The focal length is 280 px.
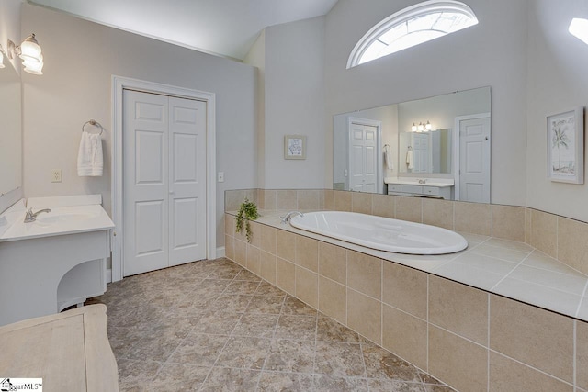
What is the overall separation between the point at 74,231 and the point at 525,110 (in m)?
3.23

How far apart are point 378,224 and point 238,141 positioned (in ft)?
6.60

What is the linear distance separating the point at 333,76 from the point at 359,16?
28.2 inches

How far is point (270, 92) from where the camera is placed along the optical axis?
362cm

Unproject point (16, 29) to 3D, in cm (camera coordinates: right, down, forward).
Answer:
(-218, -131, 221)

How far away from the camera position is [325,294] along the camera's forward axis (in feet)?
7.13

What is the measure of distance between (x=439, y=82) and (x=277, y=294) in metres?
2.47

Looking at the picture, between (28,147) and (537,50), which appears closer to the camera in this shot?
(537,50)

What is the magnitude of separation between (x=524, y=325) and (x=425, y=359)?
1.81ft

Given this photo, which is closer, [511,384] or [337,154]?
[511,384]

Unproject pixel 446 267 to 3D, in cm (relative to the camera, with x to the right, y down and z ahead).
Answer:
(88, 41, 162)

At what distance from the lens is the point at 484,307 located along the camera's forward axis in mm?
1336

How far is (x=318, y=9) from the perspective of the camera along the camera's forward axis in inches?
142

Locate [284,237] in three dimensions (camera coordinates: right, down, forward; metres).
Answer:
(-0.09, 0.38, 2.58)

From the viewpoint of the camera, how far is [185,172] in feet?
10.6

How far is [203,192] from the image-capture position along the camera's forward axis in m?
3.39

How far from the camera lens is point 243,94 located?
11.9 feet

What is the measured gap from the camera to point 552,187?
1850mm

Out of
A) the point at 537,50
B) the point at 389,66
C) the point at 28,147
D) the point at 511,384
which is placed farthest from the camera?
the point at 389,66

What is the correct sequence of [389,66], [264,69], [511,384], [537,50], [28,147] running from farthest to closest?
1. [264,69]
2. [389,66]
3. [28,147]
4. [537,50]
5. [511,384]

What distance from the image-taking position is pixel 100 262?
2.04m

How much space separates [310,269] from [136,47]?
2.78m
